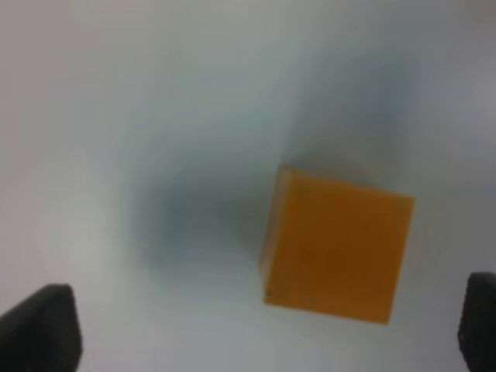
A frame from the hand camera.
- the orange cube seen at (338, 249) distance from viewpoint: 14 centimetres
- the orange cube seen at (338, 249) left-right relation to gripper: Right
